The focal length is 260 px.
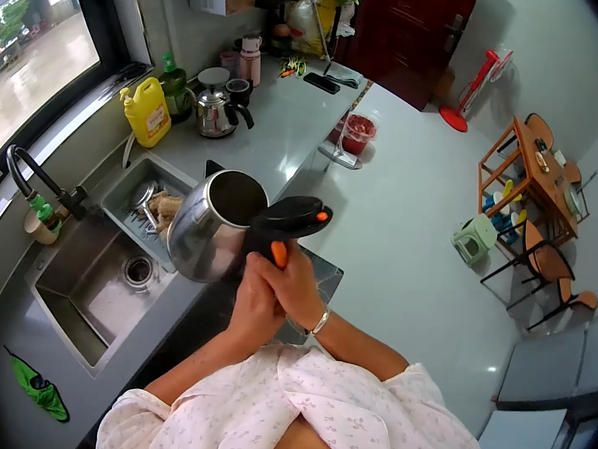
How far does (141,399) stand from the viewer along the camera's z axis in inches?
9.48

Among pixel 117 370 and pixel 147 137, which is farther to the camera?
pixel 147 137

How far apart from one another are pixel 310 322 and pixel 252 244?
0.132 meters

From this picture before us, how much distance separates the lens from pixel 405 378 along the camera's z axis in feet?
1.022

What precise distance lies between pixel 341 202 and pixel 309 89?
796 mm

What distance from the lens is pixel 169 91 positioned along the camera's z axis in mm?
740

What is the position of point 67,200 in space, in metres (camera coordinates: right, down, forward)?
(-0.675, -0.071, 0.538)

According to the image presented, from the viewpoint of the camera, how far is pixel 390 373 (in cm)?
33.2

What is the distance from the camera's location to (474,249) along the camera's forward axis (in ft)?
5.585

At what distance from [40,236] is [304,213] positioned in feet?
2.913

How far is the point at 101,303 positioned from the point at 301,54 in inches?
54.87

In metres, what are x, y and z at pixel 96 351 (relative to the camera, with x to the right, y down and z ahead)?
(-0.626, 0.418, 0.567)

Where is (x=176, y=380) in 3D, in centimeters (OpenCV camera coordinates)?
(-16.4, 22.4, 28.9)

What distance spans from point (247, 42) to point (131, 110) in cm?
52.6

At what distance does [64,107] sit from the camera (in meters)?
0.548

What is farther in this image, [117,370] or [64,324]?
[64,324]

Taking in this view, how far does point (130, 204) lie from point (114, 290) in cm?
31.4

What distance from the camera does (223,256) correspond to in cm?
41.4

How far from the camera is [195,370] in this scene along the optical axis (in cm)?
30.2

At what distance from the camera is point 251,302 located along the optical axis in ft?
1.105
